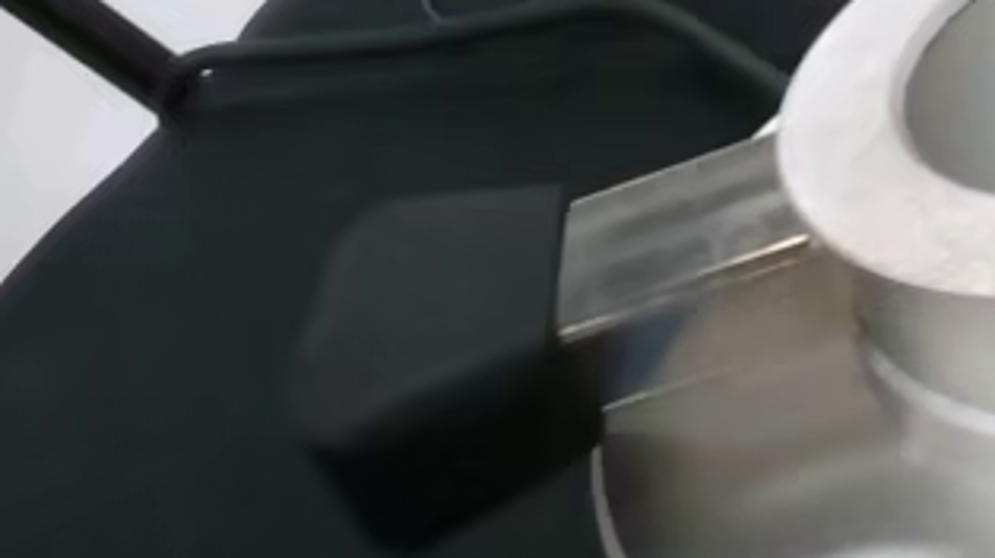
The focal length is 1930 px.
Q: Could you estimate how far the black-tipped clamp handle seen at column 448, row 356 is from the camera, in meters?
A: roughly 0.199 m
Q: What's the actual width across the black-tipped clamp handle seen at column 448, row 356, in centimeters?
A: roughly 2.8 cm
